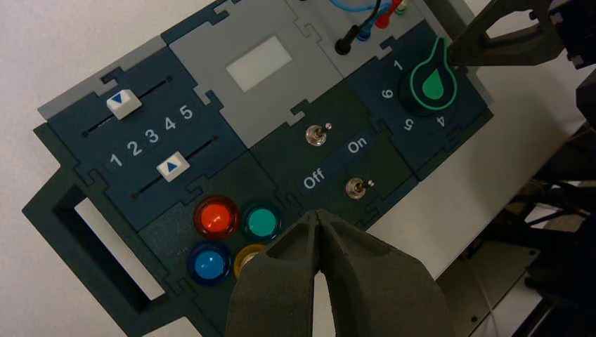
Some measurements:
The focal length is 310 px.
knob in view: True.
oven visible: False.
